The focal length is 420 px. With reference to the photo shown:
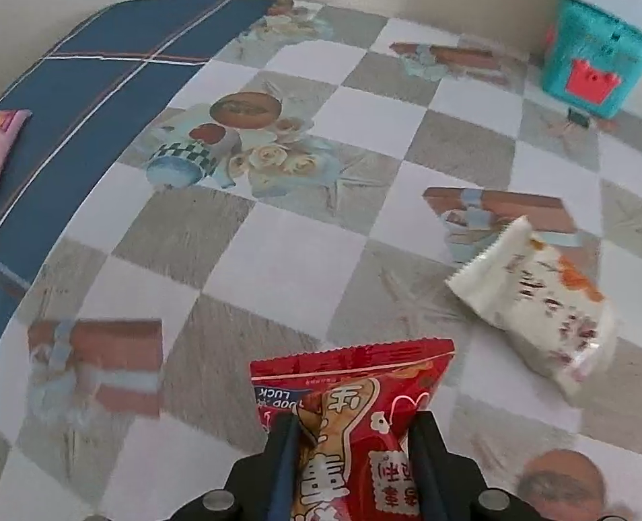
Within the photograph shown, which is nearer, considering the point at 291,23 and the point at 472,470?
the point at 472,470

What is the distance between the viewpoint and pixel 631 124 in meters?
0.28

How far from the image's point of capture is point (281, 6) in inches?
14.21

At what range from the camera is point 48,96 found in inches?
12.82

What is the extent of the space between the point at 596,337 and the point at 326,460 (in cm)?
14.4

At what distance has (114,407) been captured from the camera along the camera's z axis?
0.17 m

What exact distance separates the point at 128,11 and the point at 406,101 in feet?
1.29

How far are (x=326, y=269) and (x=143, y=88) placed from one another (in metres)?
0.24

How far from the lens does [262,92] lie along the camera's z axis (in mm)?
287

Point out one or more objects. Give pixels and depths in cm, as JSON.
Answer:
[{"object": "tabletop", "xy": [231, 273], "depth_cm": 20.8}]

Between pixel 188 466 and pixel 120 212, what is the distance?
0.16 metres

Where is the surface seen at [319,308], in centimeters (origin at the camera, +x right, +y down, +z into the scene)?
(-0.1, 2.3, 19.6)

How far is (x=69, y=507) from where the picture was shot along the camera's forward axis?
0.479ft

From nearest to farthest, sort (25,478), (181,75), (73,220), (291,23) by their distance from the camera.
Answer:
(25,478), (73,220), (181,75), (291,23)

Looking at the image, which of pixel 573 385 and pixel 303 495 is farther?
pixel 573 385

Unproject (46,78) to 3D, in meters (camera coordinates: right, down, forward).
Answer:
(-0.302, -0.211, 0.350)

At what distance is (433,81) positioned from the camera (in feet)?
0.96

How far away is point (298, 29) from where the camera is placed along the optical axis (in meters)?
0.34
